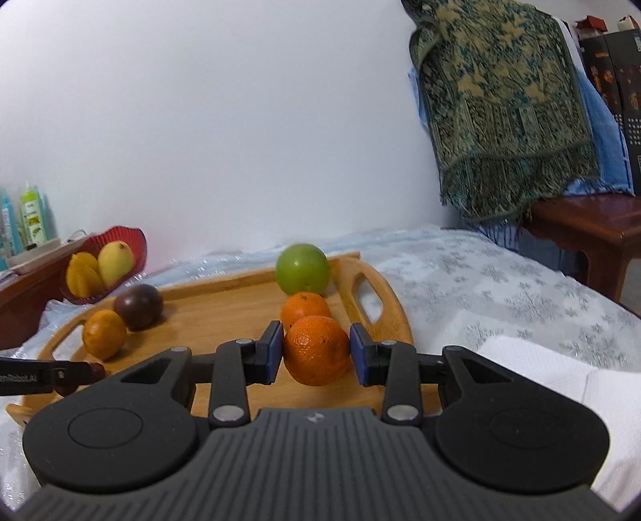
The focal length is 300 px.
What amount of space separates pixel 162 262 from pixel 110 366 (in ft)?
1.777

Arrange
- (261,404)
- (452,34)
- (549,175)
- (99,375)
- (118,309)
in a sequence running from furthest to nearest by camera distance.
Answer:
(549,175) → (452,34) → (118,309) → (99,375) → (261,404)

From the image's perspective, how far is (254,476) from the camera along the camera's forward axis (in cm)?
3.9

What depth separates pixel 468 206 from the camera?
0.554 metres

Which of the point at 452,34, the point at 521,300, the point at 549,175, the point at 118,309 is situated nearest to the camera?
the point at 521,300

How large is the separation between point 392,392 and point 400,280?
11.44 inches

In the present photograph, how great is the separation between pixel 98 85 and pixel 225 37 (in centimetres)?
39.0

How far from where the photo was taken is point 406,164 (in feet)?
2.292

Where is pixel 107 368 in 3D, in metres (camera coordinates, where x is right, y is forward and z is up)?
(-0.209, 0.227, -0.112)

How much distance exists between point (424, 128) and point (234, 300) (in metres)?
0.624

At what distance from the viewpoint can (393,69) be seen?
24.65 inches

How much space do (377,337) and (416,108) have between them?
2.145ft

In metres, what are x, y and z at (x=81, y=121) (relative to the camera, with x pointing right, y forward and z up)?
(-0.671, 0.584, 0.382)

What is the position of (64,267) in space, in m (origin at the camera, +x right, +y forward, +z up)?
(-0.555, 0.478, -0.024)

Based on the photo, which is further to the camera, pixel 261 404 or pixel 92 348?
pixel 92 348

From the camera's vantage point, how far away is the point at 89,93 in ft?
1.844

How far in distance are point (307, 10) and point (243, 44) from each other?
0.187m

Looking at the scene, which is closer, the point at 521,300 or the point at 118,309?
the point at 521,300

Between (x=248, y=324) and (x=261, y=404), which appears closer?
(x=261, y=404)

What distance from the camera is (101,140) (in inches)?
24.05

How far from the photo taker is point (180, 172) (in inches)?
26.09

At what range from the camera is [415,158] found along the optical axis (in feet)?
2.282

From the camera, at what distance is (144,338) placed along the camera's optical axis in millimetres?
280
